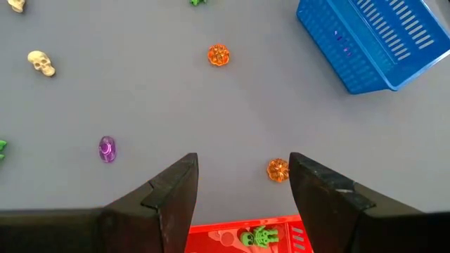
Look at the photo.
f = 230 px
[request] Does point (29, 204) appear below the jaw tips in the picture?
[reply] Yes.
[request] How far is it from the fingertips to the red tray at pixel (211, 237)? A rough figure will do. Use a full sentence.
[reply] From the fingertips, the distance to the red tray at pixel (211, 237) comes to 5 inches.
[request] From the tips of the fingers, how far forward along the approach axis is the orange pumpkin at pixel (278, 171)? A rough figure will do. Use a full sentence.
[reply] In the pointing direction, the distance still to close between the jaws and the orange pumpkin at pixel (278, 171) is 4 inches.
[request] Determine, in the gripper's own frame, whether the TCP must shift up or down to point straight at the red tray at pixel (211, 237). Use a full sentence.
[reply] In the gripper's frame, the vertical direction toward the red tray at pixel (211, 237) is down.
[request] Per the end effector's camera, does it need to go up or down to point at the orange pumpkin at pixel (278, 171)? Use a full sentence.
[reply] The gripper, to aim squarely at the orange pumpkin at pixel (278, 171), must move in the image down.
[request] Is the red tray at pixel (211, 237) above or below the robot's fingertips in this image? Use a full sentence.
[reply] In the image, the red tray at pixel (211, 237) is below the robot's fingertips.
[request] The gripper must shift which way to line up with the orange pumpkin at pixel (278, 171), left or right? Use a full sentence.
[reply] The lateral correction needed for the orange pumpkin at pixel (278, 171) is to the right.
